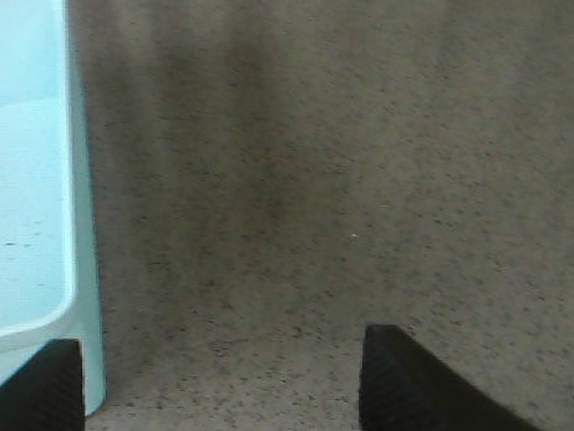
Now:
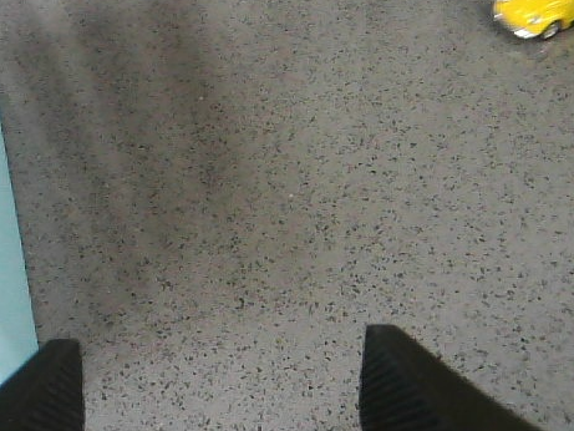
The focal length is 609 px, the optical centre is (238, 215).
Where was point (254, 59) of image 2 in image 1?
[329, 104]
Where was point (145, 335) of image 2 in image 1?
[203, 352]
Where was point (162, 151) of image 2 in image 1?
[234, 181]
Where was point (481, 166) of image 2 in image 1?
[545, 227]
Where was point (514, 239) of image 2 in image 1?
[573, 301]
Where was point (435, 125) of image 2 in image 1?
[502, 183]
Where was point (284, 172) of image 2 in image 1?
[350, 213]
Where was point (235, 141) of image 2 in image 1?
[305, 179]
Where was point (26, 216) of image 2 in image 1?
[103, 227]
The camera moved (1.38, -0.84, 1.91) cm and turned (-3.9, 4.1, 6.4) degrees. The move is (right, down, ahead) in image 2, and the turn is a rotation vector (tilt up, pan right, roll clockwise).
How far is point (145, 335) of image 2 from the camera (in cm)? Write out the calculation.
In image 1: (203, 352)
Lens distortion: small
Without the rotation = (203, 352) rotated by (3.9, -4.1, -6.4) degrees = (173, 315)
Disparity in x = 173 - 145 = 28 px
Pixels from centre = 173 - 238 = -65 px
Depth = (focal length * move right - pixels from centre * move ahead) / disparity = (609 * 1.38 - (-65) * 1.91) / 28 = (840.42 - (-124.15)) / 28 = 964.57 / 28 = 34.4 cm
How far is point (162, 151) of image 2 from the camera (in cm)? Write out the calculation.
In image 1: (234, 181)
Lens distortion: small
Without the rotation = (234, 181) rotated by (3.9, -4.1, -6.4) degrees = (184, 142)
Disparity in x = 184 - 162 = 22 px
Pixels from centre = 184 - 238 = -54 px
Depth = (focal length * move right - pixels from centre * move ahead) / disparity = (609 * 1.38 - (-54) * 1.91) / 22 = (840.42 - (-103.14)) / 22 = 943.56 / 22 = 42.9 cm
